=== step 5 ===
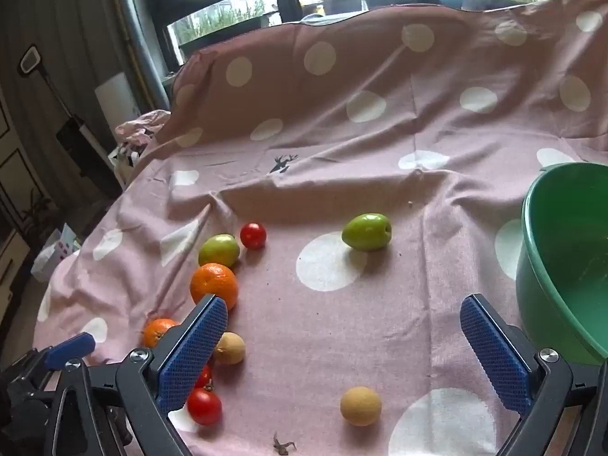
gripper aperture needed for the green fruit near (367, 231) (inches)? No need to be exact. Around 2 in, I'd say.
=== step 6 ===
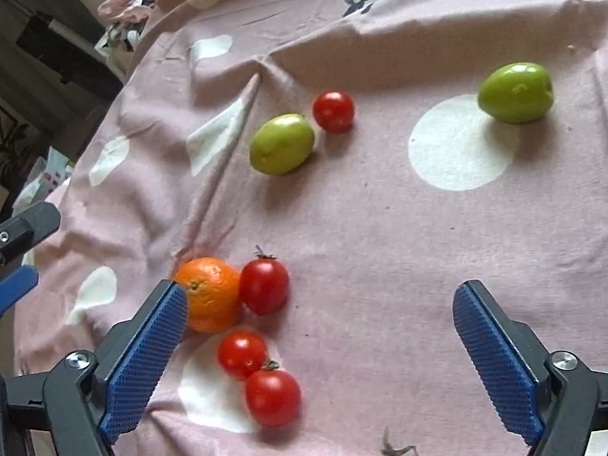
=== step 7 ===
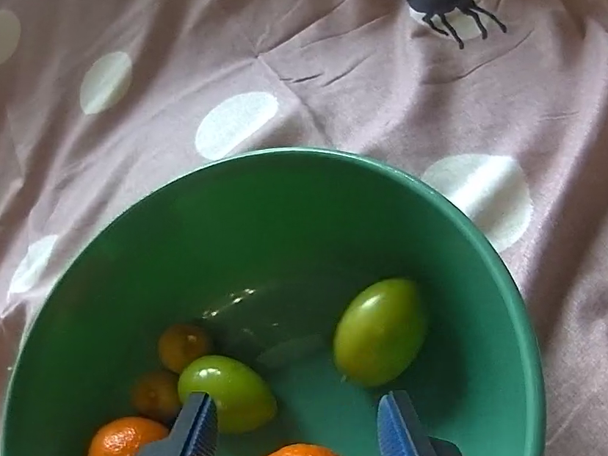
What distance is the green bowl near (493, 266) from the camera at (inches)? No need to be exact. It's roughly 5 in from the lens.
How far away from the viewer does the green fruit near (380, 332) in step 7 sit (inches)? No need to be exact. Depth: 7 in.
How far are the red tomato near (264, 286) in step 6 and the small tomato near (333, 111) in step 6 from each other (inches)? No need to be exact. Estimated: 5 in.
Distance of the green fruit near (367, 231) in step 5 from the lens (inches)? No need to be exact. The camera is 10 in from the green fruit near (367, 231) in step 5.
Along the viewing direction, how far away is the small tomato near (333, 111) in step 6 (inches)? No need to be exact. 10 in.
